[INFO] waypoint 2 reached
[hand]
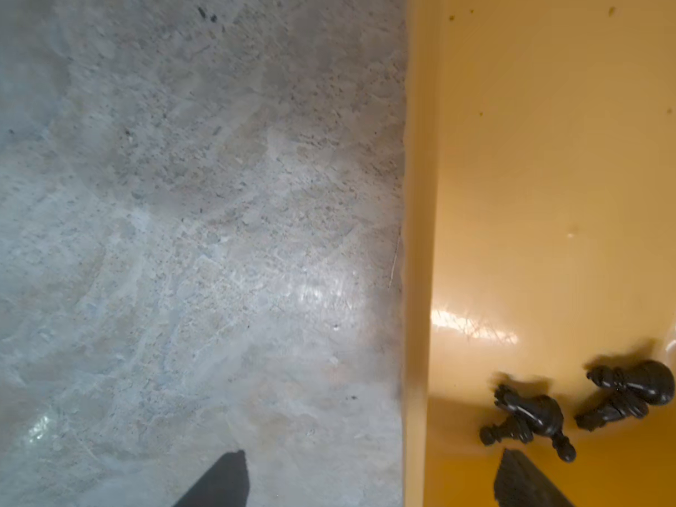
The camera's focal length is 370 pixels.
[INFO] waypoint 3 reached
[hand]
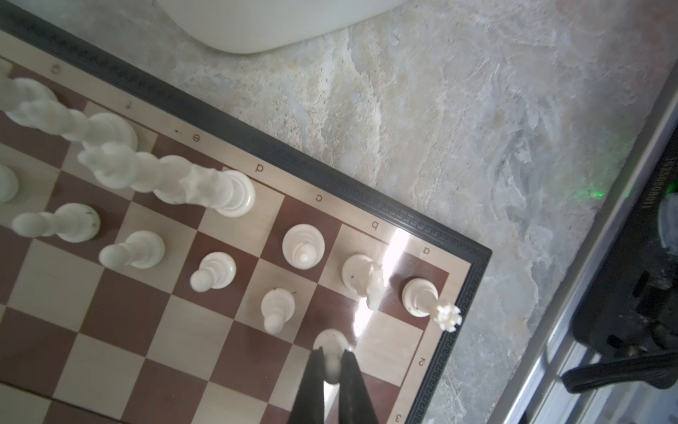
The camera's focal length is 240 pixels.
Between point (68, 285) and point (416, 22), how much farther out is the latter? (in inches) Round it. About 1 inch
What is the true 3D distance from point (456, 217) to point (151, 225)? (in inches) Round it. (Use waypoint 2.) About 4 inches
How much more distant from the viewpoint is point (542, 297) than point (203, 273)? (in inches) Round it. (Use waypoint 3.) About 2 inches
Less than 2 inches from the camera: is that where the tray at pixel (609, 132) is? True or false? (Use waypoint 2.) False
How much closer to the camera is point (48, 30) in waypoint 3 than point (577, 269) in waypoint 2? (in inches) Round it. 2 inches
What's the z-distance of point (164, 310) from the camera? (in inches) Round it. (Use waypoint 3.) About 4 inches
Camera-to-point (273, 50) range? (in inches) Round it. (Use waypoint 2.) About 5 inches
